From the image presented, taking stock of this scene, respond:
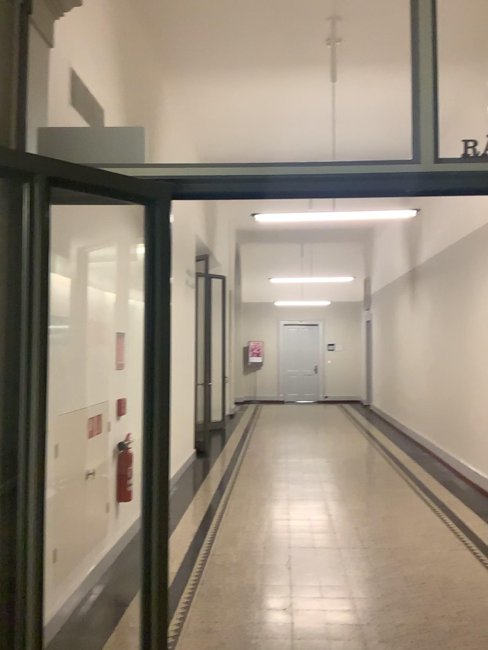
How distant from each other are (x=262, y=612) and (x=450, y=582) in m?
1.32

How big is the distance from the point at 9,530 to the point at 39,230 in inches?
36.0

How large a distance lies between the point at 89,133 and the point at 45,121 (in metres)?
0.45

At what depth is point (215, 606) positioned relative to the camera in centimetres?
389

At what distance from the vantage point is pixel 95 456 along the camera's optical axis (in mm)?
1756

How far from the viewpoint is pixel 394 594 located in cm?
401

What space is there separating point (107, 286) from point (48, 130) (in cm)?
61

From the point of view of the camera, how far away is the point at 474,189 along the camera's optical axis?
76.8 inches

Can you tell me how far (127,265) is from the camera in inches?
73.5

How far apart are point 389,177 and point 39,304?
113 centimetres

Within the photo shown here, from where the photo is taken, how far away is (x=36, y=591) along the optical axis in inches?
63.9

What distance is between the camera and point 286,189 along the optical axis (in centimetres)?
198

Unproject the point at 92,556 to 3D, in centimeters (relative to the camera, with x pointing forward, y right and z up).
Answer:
(174, -42, -64)

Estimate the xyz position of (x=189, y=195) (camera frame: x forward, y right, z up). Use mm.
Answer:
(1929, -169, 402)

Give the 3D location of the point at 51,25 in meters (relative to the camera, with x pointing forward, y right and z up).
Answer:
(2.32, -0.72, 1.12)

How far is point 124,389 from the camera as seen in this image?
6.33 feet

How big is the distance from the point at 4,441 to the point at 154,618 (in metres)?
0.67

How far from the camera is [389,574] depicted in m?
4.33
